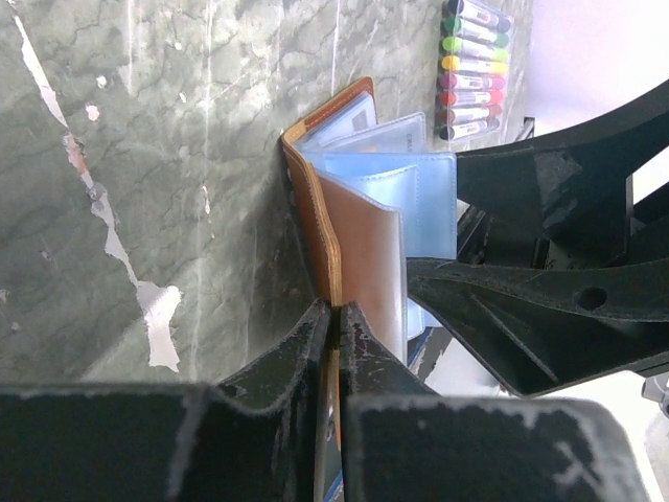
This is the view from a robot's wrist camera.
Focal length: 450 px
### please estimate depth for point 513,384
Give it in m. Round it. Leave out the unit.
0.18

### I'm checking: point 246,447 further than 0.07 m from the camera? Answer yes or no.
no

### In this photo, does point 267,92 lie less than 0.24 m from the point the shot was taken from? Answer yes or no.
yes

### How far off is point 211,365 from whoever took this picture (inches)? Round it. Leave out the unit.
7

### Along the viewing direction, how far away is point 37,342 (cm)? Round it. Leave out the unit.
12

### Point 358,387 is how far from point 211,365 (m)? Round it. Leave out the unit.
0.12

